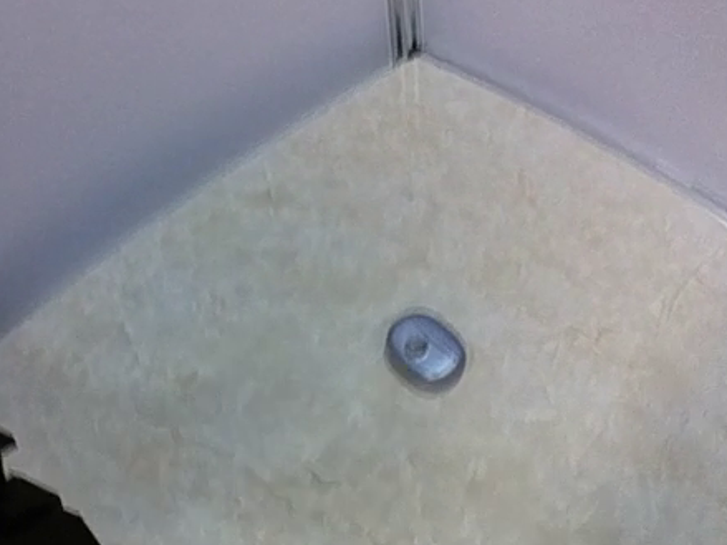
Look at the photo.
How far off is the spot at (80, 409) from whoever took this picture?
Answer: 41.6 centimeters.
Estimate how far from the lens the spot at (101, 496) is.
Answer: 36.8 centimeters.
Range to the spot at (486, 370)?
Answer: 41.5 centimeters.
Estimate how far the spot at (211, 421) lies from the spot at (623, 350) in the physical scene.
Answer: 32.6 centimeters.
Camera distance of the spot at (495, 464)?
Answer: 36.9 centimeters.
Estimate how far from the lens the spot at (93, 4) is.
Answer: 42.6 centimeters.
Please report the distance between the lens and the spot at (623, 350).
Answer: 41.4 centimeters.
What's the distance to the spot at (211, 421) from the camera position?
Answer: 40.5 centimeters.
